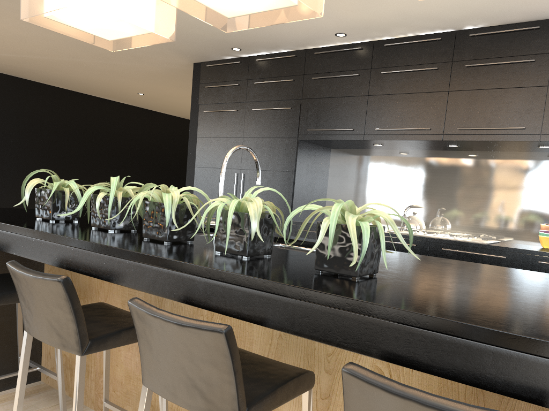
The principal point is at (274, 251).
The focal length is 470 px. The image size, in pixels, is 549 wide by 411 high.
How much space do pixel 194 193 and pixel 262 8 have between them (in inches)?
146

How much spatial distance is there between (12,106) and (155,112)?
2804mm

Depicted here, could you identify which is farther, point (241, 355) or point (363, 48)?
point (363, 48)

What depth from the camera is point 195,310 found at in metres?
2.14

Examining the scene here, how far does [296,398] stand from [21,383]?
42.0 inches

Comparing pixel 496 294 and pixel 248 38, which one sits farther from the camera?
pixel 248 38

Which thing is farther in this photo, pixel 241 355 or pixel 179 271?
pixel 241 355

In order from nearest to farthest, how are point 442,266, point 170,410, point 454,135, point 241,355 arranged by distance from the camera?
point 241,355 < point 442,266 < point 170,410 < point 454,135

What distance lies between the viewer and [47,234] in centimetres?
176

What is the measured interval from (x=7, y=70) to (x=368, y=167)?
5.48 metres

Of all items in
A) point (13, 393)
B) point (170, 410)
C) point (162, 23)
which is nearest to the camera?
point (170, 410)

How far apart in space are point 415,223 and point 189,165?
2790 millimetres

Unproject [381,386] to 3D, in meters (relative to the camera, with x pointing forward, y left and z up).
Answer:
(0.88, -0.20, -0.25)

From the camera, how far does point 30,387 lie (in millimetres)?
2857

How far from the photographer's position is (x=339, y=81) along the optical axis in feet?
14.6

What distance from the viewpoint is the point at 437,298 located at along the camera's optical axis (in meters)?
1.13

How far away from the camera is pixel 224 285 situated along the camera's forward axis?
1264 millimetres

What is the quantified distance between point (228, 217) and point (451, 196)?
11.9ft

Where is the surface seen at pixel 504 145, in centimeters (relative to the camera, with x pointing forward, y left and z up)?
(390, -189, 87)

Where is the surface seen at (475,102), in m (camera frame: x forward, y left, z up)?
(3.77, -1.60, 1.18)

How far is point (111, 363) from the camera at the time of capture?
8.31 ft

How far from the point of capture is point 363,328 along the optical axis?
40.7 inches

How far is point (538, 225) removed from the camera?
4161 mm
